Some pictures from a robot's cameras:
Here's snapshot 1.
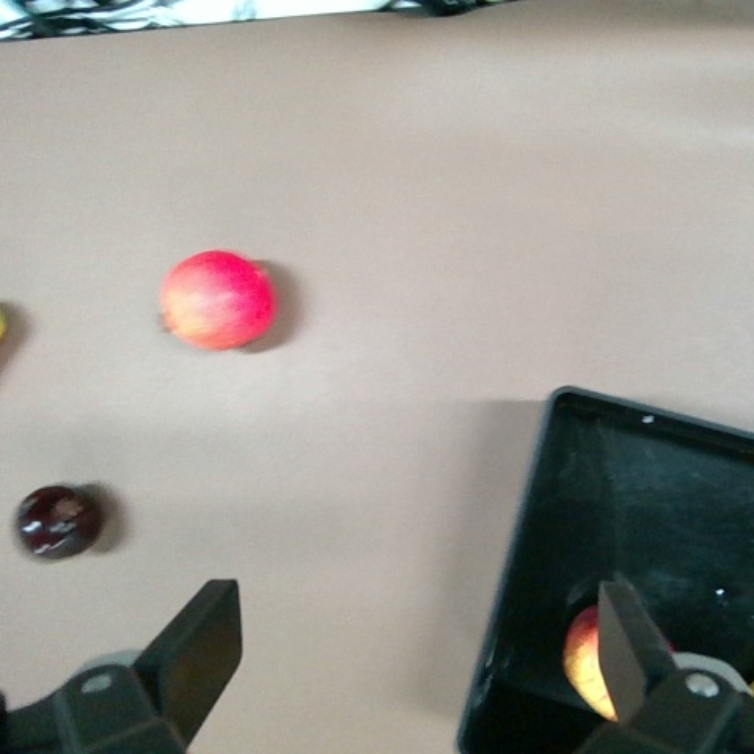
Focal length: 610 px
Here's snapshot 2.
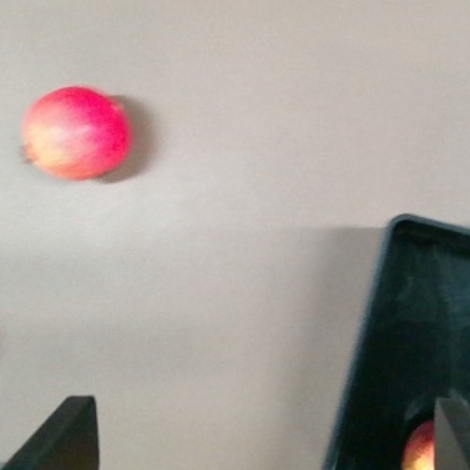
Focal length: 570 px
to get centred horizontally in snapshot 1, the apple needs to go right.
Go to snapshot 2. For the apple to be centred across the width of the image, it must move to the right.
